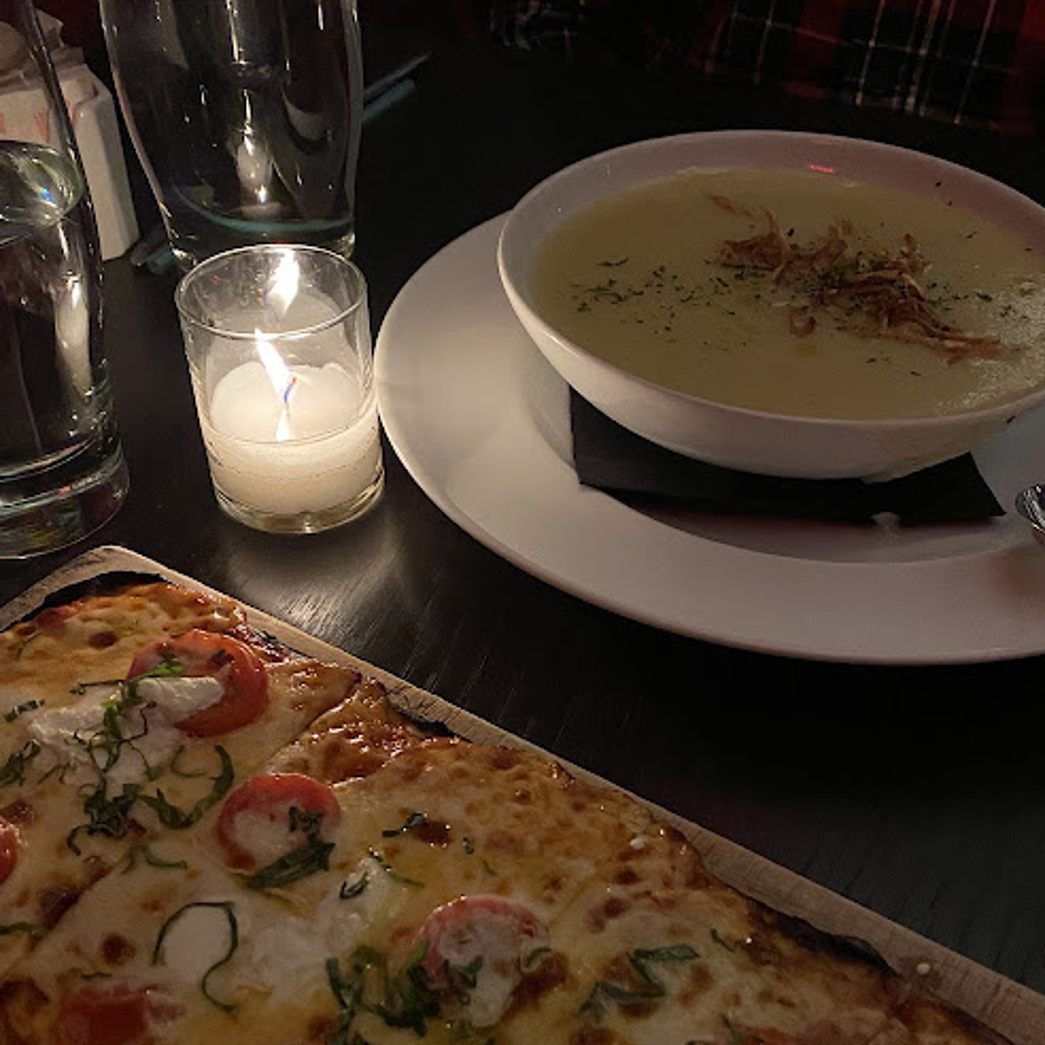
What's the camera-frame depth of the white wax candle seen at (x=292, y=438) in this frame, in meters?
Approx. 0.519 m
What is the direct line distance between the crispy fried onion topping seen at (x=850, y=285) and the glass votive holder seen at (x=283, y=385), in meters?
Approx. 0.155 m
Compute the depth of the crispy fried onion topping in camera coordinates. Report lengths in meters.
Approx. 0.555 m
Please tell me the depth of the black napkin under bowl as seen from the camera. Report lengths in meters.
Approx. 0.503 m
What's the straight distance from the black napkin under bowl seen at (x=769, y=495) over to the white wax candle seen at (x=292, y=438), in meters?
Approx. 0.120 m
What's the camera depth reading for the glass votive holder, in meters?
Approx. 0.522 m
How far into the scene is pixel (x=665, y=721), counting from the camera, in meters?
Approx. 0.477 m
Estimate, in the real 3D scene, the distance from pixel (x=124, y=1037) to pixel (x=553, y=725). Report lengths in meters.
Approx. 0.130 m
